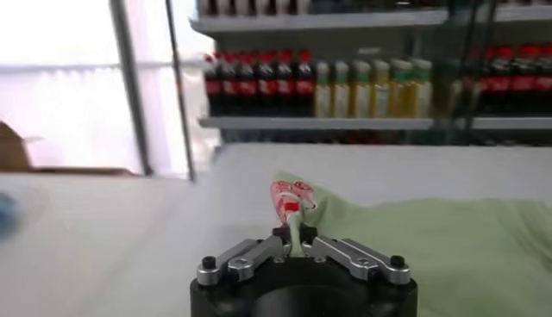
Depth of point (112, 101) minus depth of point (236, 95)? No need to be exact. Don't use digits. eight hundred thirty-four millimetres
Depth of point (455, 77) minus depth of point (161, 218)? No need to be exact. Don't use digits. five hundred seventy-three millimetres
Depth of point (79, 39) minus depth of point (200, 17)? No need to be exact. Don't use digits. seven hundred forty-eight millimetres
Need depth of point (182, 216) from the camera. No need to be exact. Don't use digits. three hundred forty-seven millimetres
